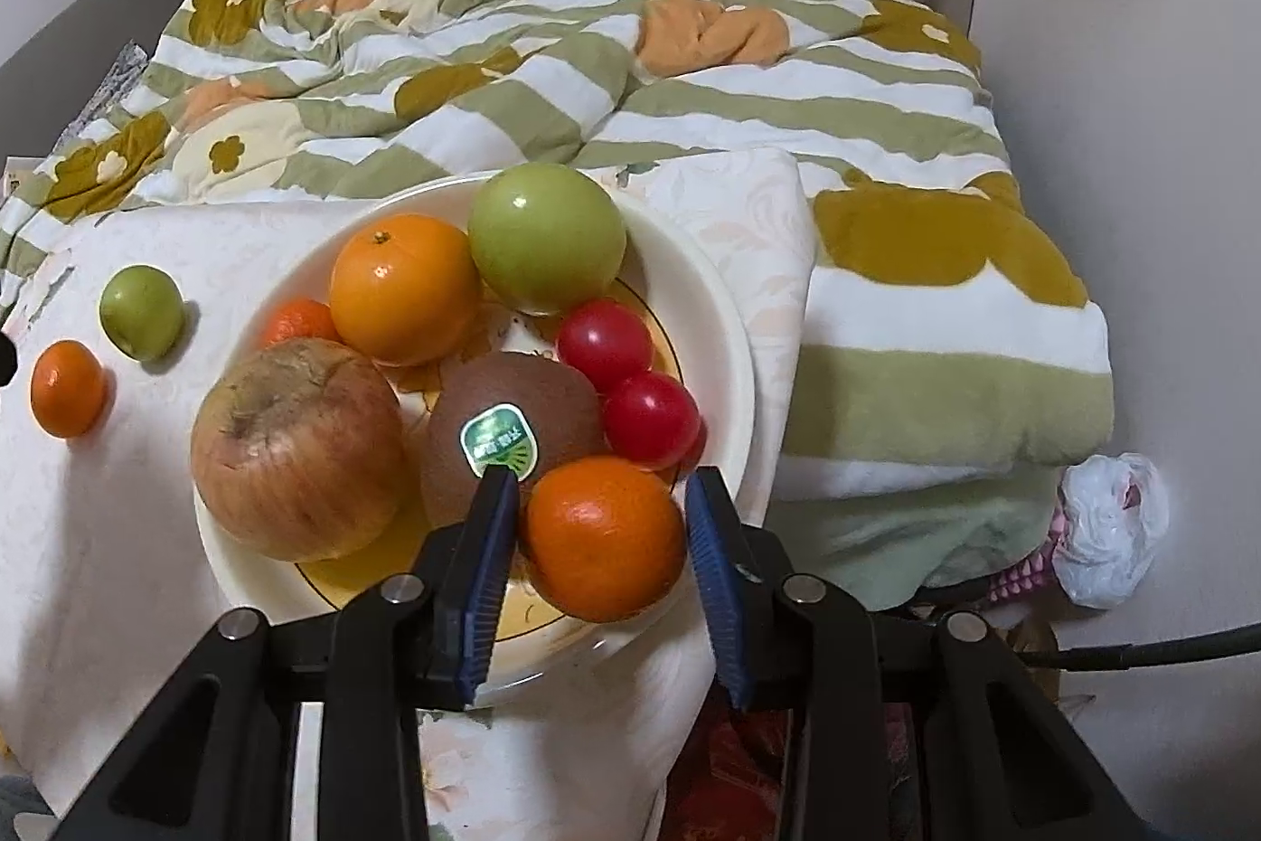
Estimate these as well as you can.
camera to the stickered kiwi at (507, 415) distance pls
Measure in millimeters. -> It's 143 millimeters away.
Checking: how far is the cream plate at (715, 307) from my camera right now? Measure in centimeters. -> Depth: 17.1 centimeters.
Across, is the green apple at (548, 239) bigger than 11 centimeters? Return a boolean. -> False
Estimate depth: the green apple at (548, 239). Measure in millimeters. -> 172 millimeters from the camera.
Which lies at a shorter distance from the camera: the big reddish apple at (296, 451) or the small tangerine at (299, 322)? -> The big reddish apple sits closer.
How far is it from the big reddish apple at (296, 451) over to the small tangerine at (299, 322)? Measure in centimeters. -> Approximately 8.0 centimeters.
